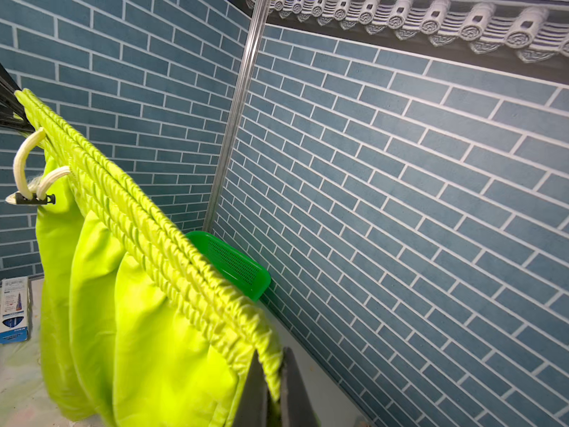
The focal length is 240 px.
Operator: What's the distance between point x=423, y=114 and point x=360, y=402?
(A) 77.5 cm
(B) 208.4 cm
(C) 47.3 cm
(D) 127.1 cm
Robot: (A)
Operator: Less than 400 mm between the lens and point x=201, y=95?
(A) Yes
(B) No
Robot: (B)
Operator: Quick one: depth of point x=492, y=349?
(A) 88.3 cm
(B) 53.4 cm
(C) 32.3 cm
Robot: (B)
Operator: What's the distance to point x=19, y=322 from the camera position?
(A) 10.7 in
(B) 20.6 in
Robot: (B)
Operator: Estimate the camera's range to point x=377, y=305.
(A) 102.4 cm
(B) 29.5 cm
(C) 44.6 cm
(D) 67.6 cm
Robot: (D)
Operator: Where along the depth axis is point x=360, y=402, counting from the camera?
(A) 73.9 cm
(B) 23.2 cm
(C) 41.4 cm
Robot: (A)
